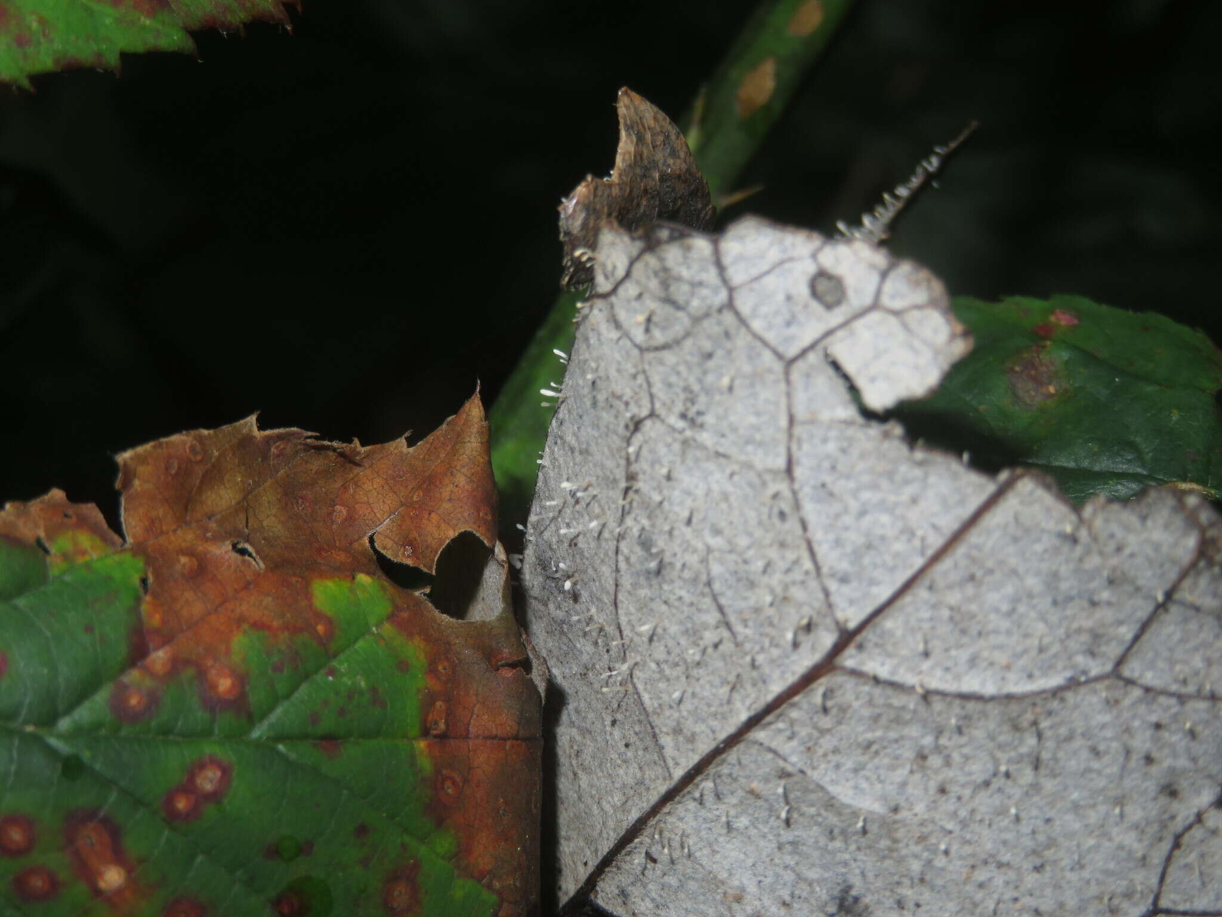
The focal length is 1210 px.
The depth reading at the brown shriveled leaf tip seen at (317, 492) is 7.2 centimeters.
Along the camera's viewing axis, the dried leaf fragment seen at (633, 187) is 6.6 centimeters out.
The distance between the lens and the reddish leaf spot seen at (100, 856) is 6.1 centimeters.
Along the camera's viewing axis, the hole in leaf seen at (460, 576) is 7.6 centimeters out.
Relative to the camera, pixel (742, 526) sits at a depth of 6.4 centimeters.
